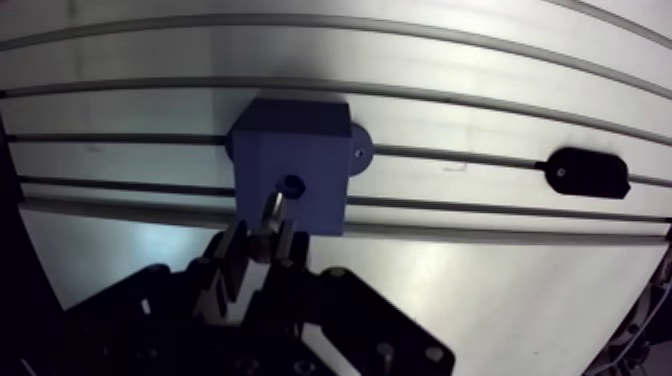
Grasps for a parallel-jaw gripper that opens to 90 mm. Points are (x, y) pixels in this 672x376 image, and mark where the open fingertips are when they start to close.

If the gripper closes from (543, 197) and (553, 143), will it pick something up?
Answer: No

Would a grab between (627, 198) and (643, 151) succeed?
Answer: No

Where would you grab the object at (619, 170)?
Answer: [[581, 199], [596, 147]]

